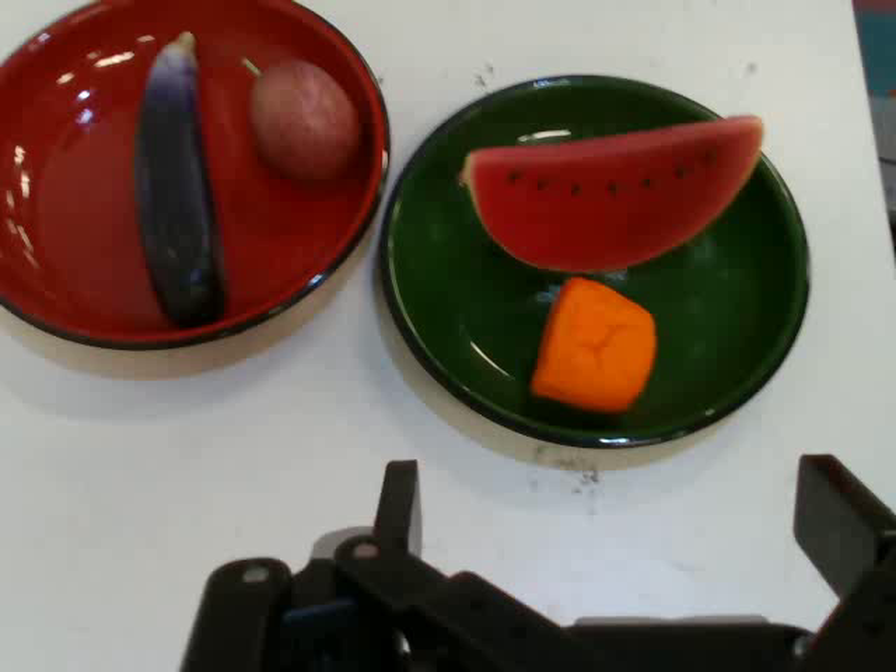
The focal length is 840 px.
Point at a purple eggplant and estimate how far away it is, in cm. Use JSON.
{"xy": [175, 210], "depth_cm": 44.4}
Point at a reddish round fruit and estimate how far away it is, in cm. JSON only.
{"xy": [304, 121], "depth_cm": 45.1}
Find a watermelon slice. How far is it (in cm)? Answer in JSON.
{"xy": [609, 191], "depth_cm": 42.0}
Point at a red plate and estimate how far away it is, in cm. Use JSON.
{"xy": [56, 210], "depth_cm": 49.3}
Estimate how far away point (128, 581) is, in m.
0.408
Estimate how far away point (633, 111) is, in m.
0.496
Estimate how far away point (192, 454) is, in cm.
43.4
